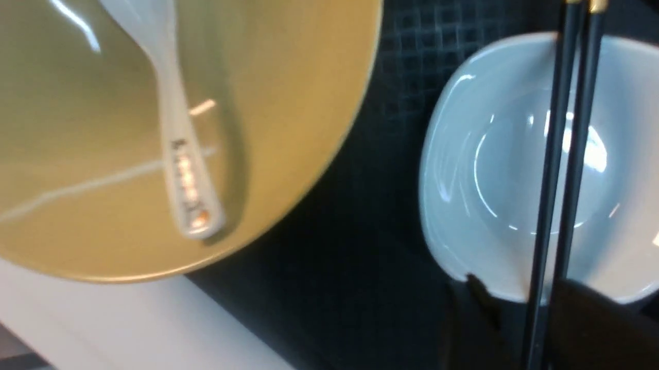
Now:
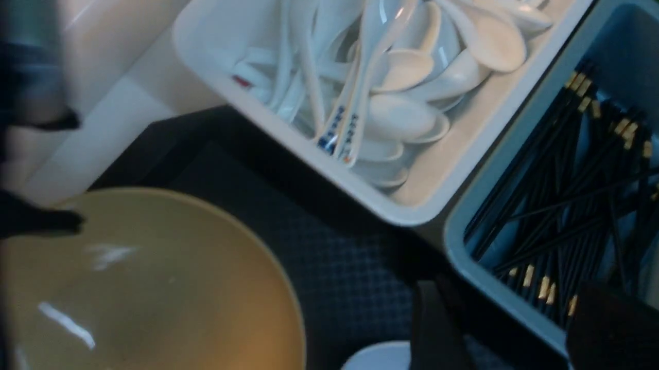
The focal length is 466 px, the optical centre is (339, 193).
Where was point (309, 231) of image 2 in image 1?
out of view
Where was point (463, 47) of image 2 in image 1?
out of view
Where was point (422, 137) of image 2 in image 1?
out of view
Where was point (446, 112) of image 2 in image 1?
out of view
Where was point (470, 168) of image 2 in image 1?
out of view
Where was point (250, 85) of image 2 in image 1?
out of view
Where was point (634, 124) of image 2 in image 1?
out of view
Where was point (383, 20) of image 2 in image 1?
out of view
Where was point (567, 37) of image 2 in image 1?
out of view
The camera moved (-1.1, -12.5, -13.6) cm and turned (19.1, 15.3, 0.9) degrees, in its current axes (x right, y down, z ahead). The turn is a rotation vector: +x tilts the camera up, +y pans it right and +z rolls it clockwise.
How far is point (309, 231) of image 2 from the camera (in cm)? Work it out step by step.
In image 1: out of view, so can't triangulate
Depth ≈ 40.1 cm
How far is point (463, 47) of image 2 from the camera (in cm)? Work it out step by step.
In image 1: out of view, so can't triangulate
Depth ≈ 40.1 cm
